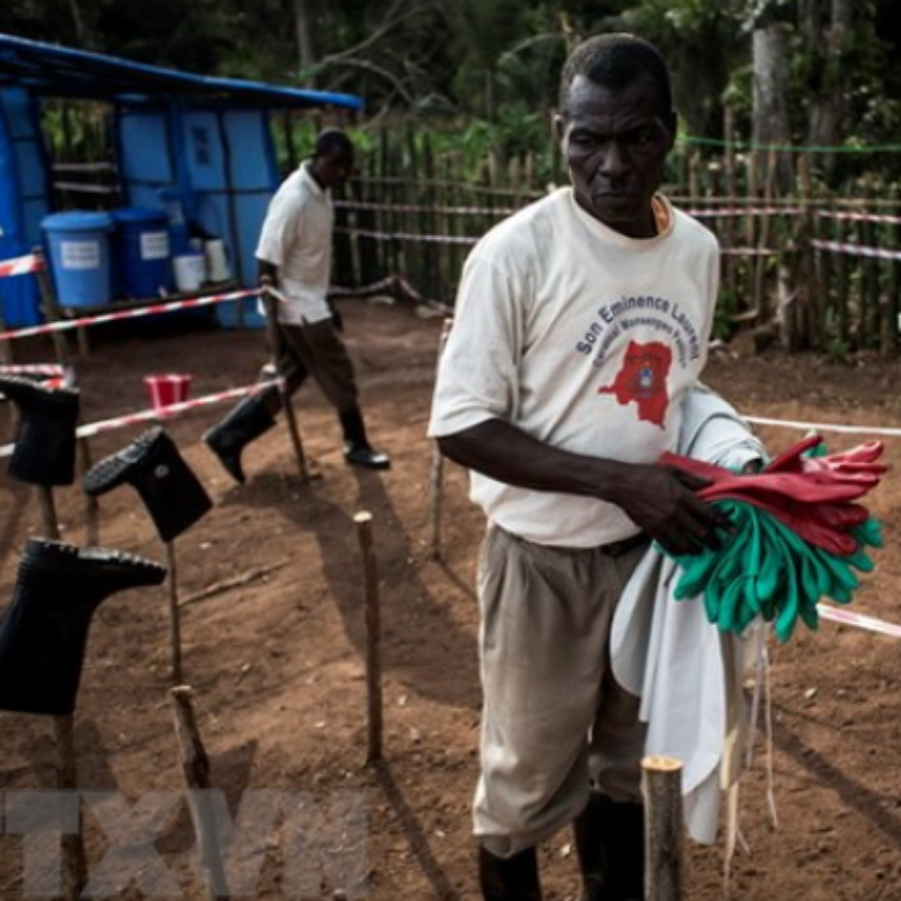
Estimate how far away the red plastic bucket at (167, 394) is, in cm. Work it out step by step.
Edges: (143, 381), (192, 381)
Real size ≈ 28.4 cm
Apparent size = 192 - 143 = 49 px
Focal length ≈ 1070 px
Depth = focal length × real size / apparent size = 1070 × 28.4 / 49 = 620.2 cm
